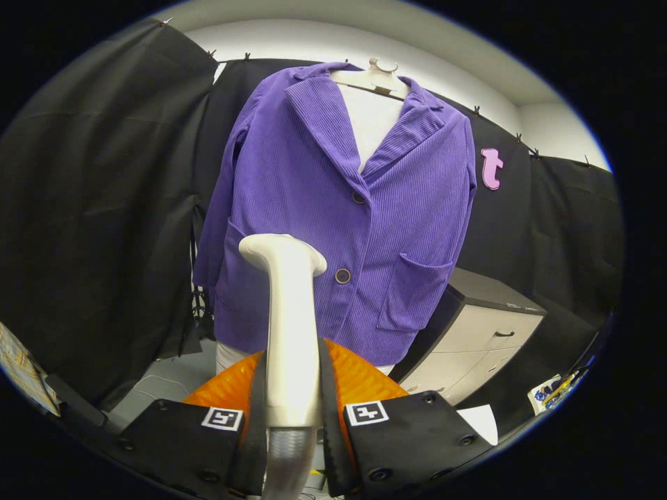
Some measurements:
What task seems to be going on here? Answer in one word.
Steaming
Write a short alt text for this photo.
A gripper holds a white handheld tool up to a purple corduroy jacket on a hanger, with black curtains behind.
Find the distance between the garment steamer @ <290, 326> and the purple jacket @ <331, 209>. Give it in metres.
approx. 0.227 meters
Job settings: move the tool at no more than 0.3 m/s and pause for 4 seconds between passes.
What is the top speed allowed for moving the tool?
The tool may move at up to 0.3 m/s.
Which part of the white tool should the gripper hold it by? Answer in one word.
Handle
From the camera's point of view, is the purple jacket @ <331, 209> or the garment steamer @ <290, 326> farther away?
the purple jacket
